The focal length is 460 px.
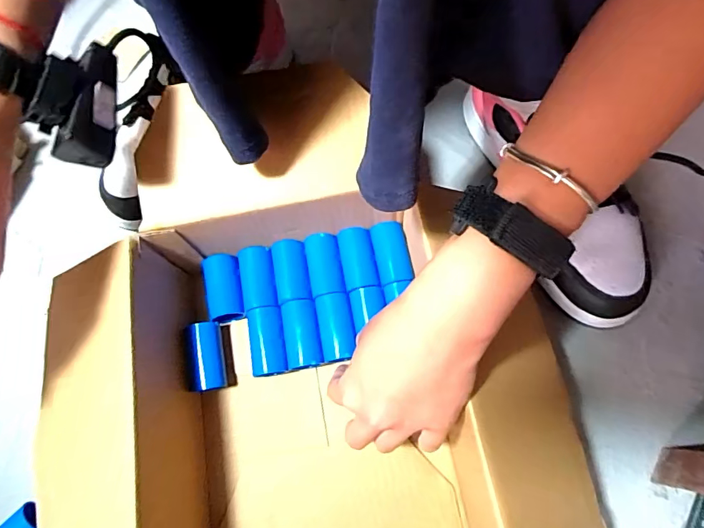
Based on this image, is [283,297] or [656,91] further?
[283,297]

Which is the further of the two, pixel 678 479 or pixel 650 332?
pixel 650 332

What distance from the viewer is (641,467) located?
1.178 ft

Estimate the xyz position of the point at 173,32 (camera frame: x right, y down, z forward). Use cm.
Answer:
(-8.2, -10.6, 20.8)

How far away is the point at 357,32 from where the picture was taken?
50.7cm

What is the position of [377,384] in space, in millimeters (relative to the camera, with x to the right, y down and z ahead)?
(15, 71, 269)

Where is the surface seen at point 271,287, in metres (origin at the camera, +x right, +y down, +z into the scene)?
(-0.068, 0.020, 0.382)

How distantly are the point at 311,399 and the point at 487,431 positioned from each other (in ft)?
0.510

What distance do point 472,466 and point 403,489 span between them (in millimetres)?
56

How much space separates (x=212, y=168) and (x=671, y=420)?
407 mm

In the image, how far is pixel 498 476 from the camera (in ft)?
0.876

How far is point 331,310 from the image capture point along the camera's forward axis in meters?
0.375

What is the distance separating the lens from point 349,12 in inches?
19.94

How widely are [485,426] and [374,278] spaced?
0.491ft

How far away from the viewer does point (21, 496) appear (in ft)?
1.219

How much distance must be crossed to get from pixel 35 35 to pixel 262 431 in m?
0.309

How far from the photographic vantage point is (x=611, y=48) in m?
0.203

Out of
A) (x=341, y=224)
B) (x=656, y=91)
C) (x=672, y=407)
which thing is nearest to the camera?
(x=656, y=91)

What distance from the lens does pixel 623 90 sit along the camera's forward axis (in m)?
0.199

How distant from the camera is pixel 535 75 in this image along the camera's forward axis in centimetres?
26.2

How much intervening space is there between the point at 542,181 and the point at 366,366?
14.1cm

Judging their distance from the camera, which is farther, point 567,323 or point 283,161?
point 567,323

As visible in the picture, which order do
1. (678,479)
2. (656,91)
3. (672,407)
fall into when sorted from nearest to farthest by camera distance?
(656,91), (678,479), (672,407)
